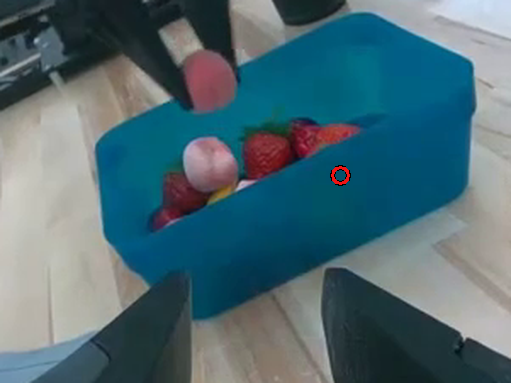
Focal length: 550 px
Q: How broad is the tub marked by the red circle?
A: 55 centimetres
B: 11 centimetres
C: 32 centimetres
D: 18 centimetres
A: D
